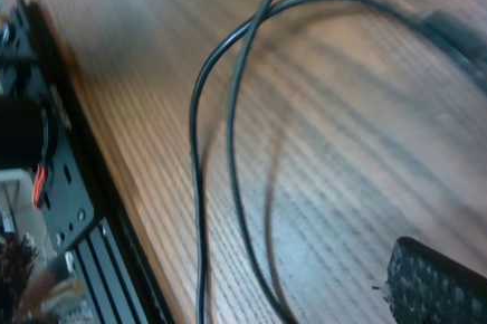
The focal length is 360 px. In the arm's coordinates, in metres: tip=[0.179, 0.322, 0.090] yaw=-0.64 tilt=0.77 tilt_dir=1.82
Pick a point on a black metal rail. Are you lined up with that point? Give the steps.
Black metal rail: pixel (83, 246)
Where the gripper would land if lowered vertically: (339, 198)
Offset right in the picture ≈ -0.192 m
Offset up in the picture ≈ -0.057 m
Picture right, in the arm's axes = (cos(yaw), sin(yaw)) = (cos(-0.64), sin(-0.64)) = (0.802, -0.597)
Picture up, in the arm's axes = (-sin(yaw), cos(yaw)) = (0.597, 0.802)
Move = offset right × picture right + offset up × picture up = -0.192 × (0.802, -0.597) + (-0.057) × (0.597, 0.802) = (-0.188, 0.069) m
Target = tip + move = (0.179, 0.322) + (-0.188, 0.069) = (-0.009, 0.391) m
Distance to move = √((-0.188)² + 0.069²) = 0.200 m
Lined up (within 0.02 m)? 0.200 ≥ 0.02, so no
